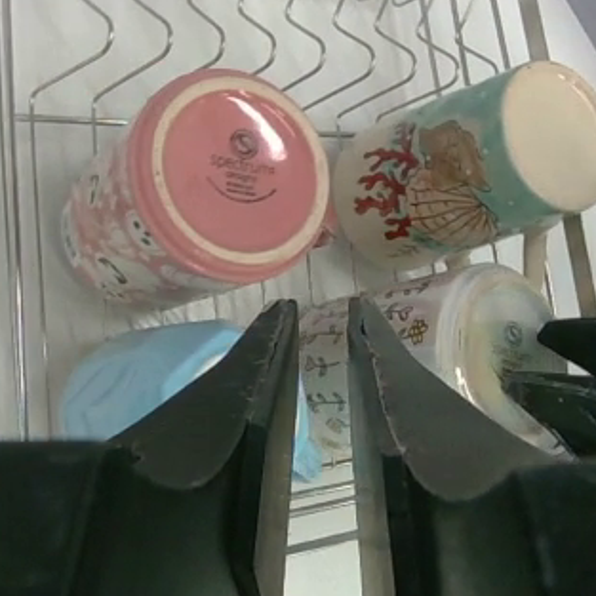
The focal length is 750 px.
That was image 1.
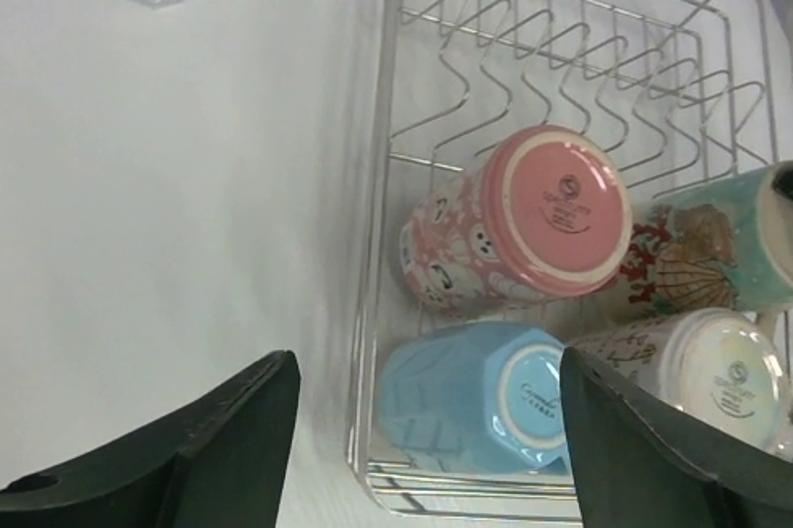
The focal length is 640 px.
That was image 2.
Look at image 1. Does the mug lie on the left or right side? left
